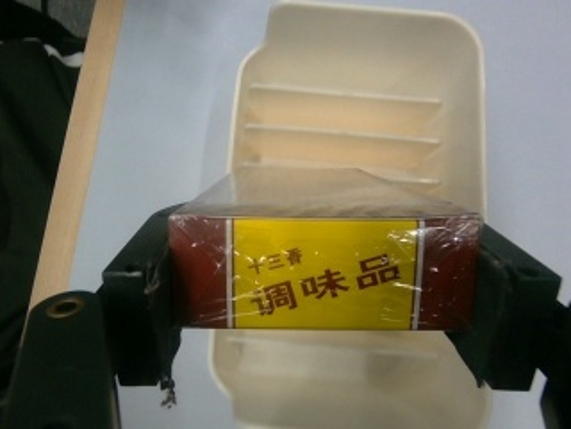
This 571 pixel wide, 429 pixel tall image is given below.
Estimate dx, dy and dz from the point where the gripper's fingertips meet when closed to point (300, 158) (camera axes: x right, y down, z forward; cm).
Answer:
(0.5, -4.4, 14.5)

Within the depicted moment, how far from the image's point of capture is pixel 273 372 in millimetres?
266

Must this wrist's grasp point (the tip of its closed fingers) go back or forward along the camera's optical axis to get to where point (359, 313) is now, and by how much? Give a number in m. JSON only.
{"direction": "back", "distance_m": 0.043}

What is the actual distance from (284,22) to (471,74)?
0.373 ft

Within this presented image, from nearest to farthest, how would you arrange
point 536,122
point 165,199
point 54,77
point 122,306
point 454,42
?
point 122,306 < point 454,42 < point 165,199 < point 536,122 < point 54,77

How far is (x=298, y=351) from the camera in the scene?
275 mm

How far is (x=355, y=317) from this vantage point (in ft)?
0.23

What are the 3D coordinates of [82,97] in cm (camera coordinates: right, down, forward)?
(-16.5, -9.6, 30.9)

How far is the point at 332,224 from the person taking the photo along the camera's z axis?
0.213 ft

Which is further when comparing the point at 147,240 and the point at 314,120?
the point at 314,120

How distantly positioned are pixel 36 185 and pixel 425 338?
0.33m

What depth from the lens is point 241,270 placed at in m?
0.07

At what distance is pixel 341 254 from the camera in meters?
0.07

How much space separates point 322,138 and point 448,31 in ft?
0.31

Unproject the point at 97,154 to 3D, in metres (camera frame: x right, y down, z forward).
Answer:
(-0.146, -0.047, 0.295)

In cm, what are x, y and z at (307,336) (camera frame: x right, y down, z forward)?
(1.6, 8.7, 27.8)

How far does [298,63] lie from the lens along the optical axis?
265 mm

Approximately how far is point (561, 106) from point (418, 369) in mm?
249

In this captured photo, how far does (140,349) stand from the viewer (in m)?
0.06

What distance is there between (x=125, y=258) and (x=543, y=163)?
346mm

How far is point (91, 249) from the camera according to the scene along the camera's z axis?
282mm

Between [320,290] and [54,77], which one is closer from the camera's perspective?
[320,290]

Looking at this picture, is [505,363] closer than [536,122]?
Yes

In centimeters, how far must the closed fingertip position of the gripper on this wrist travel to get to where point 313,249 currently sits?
4.7

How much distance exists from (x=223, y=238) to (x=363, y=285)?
0.083 feet

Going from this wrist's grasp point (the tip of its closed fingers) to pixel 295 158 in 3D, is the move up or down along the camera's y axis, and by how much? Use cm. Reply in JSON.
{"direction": "up", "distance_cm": 4.4}

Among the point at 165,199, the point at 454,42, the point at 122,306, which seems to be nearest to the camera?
the point at 122,306
